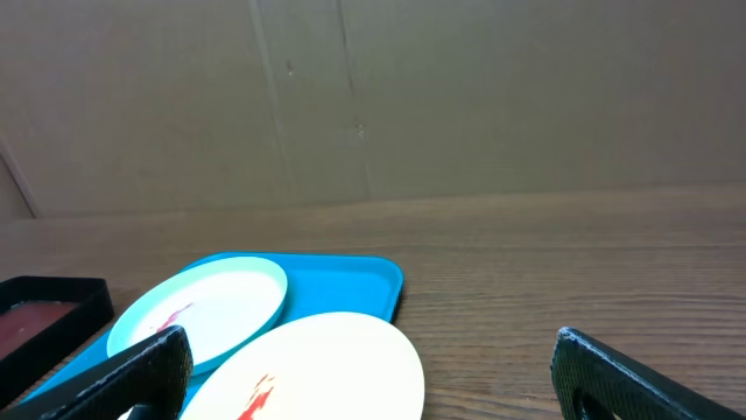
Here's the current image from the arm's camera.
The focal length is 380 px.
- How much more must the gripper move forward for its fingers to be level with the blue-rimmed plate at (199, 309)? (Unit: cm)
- 27.2 cm
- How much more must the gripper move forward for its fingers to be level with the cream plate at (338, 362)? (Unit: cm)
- 16.3 cm
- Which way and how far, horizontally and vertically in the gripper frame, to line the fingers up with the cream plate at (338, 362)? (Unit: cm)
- left 2.7 cm, then down 17.8 cm
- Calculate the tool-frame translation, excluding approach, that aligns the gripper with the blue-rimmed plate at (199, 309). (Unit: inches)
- left 7.8 in, then down 8.4 in
